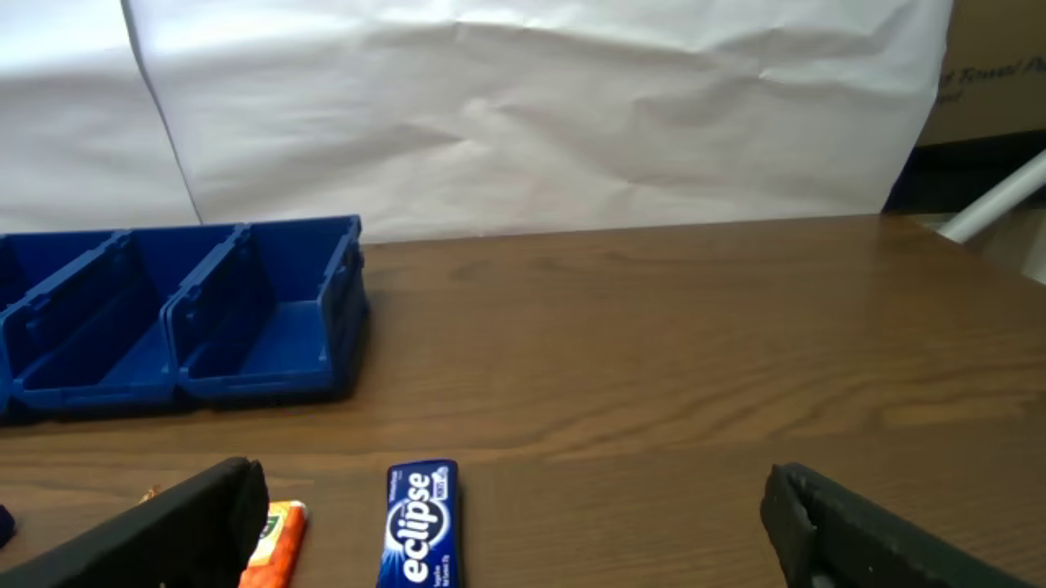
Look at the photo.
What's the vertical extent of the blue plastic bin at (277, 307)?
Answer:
8.2 cm
